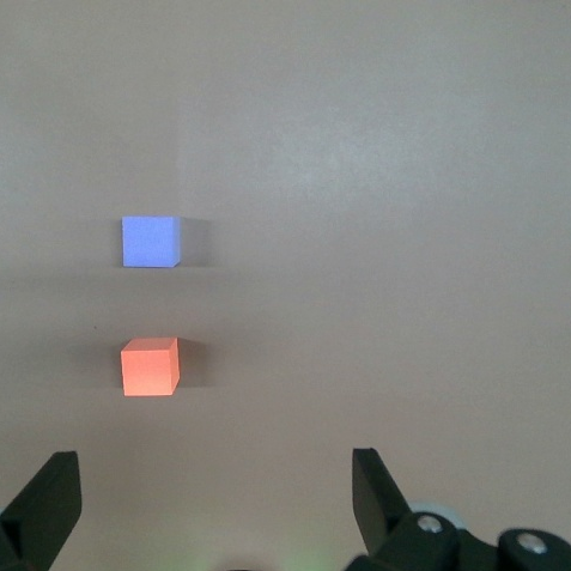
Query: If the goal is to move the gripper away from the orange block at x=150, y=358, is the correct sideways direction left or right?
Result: Right.
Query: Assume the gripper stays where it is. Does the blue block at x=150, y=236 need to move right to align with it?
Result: Yep.
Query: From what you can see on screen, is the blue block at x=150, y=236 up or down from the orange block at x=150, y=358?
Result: Up.
